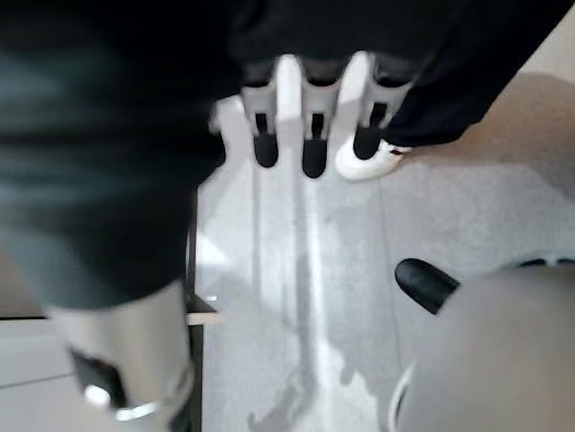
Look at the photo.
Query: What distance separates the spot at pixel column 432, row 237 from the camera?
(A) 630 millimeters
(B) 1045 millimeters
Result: A
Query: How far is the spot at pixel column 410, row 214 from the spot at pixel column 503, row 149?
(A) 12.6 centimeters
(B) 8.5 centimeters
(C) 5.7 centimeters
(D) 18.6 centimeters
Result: D
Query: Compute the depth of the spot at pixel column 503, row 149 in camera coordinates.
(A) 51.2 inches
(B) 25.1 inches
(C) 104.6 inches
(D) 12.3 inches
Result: B
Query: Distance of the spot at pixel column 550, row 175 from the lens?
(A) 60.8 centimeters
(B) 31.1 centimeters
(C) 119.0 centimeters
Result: A
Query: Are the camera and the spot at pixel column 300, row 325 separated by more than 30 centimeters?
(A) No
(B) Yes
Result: B
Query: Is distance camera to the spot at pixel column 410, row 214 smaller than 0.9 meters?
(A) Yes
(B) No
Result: A
